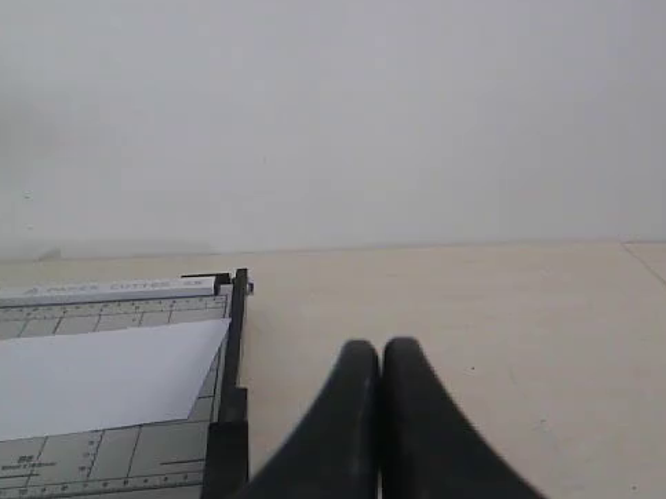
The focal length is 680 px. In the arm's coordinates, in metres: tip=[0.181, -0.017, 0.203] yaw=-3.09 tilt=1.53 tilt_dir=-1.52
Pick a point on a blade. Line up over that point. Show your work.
Blade: pixel (230, 386)
Going straight down, the gripper lands: below the image
Gap right in the image ≈ -0.089 m
Gap up in the image ≈ 0.258 m
Image right, in the arm's axes = (cos(yaw), sin(yaw)) = (cos(-3.09), sin(-3.09)) = (-0.999, -0.052)
Image up, in the arm's axes = (-sin(yaw), cos(yaw)) = (0.052, -0.999)
Move = gap right · image right + gap up · image up = -0.089 · (-0.999, -0.052) + 0.258 · (0.052, -0.999) = (0.102, -0.253) m
Target = tip + move = (0.181, -0.017) + (0.102, -0.253) = (0.283, -0.270) m
Length of the move = √(0.102² + (-0.253)²) = 0.273 m
Lined up to begin with (within 0.02 m)? 0.273 ≥ 0.02, so no
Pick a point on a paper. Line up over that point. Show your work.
Paper: pixel (84, 377)
Going straight down, the gripper lands: below the image
Gap right in the image ≈ -0.183 m
Gap up in the image ≈ 0.267 m
Image right, in the arm's axes = (cos(yaw), sin(yaw)) = (cos(-3.09), sin(-3.09)) = (-0.999, -0.052)
Image up, in the arm's axes = (-sin(yaw), cos(yaw)) = (0.052, -0.999)
Move = gap right · image right + gap up · image up = -0.183 · (-0.999, -0.052) + 0.267 · (0.052, -0.999) = (0.197, -0.257) m
Target = tip + move = (0.181, -0.017) + (0.197, -0.257) = (0.378, -0.274) m
Length of the move = √(0.197² + (-0.257)²) = 0.324 m
Lined up to begin with (within 0.02 m)? 0.324 ≥ 0.02, so no
